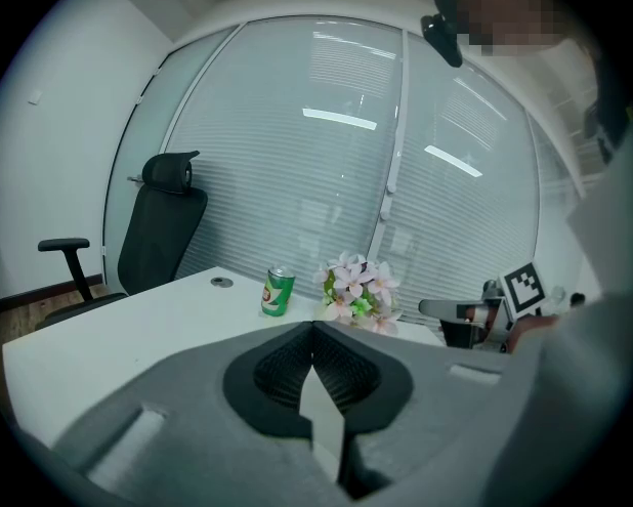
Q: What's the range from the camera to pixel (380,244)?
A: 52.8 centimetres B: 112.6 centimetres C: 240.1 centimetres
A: A
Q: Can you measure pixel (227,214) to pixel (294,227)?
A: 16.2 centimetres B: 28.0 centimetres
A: B
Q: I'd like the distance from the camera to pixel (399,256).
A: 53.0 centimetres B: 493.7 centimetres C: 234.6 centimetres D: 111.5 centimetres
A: A
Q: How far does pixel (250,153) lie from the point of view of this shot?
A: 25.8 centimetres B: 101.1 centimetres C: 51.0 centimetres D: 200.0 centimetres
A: C
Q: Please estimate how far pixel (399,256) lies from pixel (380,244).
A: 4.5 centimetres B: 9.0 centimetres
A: B
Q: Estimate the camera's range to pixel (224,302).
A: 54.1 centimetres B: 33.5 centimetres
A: B
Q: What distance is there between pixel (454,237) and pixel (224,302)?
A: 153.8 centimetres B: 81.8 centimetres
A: B
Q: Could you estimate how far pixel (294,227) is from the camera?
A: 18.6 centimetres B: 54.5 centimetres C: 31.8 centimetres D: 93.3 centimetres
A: B
